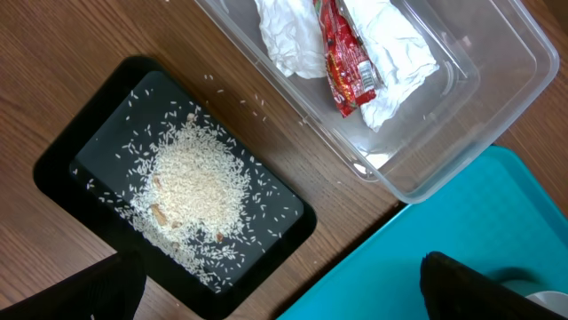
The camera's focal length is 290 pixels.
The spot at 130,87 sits 32.8 centimeters from the camera.
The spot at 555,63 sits 24.9 centimeters from the camera.
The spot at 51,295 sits 6.1 centimeters from the camera.
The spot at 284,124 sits 35.0 centimeters from the camera.
